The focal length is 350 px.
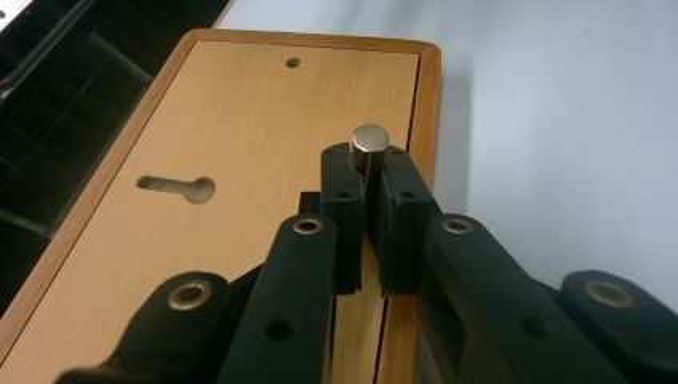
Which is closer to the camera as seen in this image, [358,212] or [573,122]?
[358,212]

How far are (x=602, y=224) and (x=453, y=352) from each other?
68mm

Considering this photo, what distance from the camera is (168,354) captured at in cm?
4.7

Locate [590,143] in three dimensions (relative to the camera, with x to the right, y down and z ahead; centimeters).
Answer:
(8.2, -1.6, 11.2)

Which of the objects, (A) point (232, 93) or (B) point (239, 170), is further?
(A) point (232, 93)

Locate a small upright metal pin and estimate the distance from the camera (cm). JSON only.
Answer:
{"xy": [368, 144], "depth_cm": 9.0}

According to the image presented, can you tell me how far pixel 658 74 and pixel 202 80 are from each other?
0.161 meters

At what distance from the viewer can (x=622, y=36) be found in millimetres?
125

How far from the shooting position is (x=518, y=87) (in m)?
0.139

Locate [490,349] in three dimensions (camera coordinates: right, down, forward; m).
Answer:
(0.021, 0.022, 0.048)

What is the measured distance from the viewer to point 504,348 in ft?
0.147

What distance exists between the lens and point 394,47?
144mm

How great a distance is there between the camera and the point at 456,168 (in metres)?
0.135

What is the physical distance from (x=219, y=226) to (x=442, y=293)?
6.6 centimetres

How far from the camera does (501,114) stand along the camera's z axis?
13.7cm

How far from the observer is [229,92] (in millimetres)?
136

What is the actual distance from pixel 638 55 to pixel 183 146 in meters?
0.160
